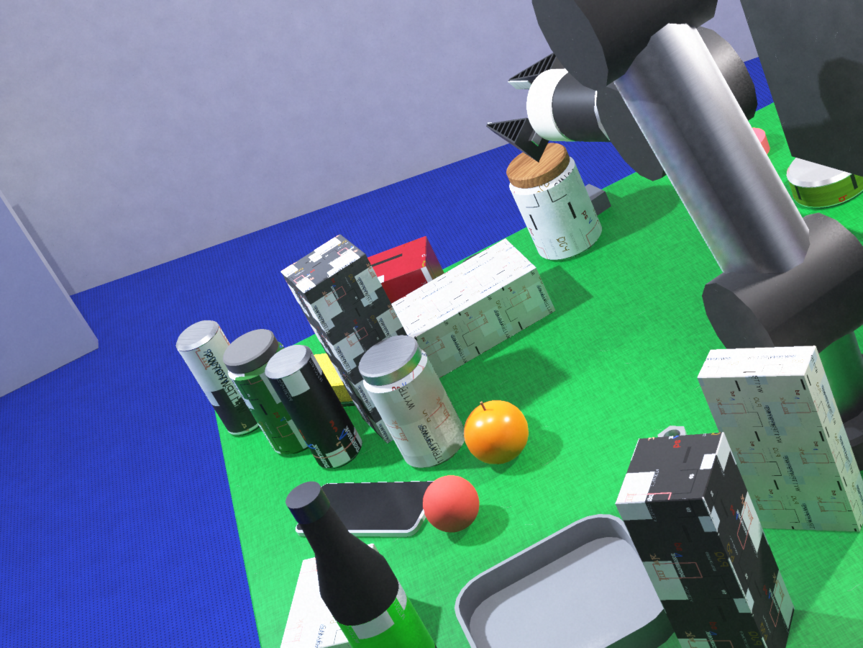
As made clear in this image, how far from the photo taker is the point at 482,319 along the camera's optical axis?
165.7 centimetres

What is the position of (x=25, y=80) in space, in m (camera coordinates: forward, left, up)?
(4.251, 1.136, 0.681)

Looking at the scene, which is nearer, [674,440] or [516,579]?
[674,440]

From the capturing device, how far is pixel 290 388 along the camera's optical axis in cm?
155.1

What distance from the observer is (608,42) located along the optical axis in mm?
1171

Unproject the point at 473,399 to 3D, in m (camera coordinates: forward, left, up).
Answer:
(1.611, -0.045, -0.080)

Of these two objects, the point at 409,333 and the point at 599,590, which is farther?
the point at 409,333

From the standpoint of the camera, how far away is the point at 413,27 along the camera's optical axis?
408.2 cm

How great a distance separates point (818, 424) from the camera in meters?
1.174

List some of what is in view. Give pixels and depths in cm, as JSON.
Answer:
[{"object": "box", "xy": [475, 307], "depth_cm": 164.9}]

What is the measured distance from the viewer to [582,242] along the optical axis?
68.78 inches

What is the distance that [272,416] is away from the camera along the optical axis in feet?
5.354

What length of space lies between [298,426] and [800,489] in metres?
0.565

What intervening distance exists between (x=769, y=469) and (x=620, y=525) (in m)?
0.150

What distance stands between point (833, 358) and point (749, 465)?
116mm

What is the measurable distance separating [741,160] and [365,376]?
45.8 cm

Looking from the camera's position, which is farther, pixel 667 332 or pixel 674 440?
pixel 667 332

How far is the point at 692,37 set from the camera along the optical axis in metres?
1.204
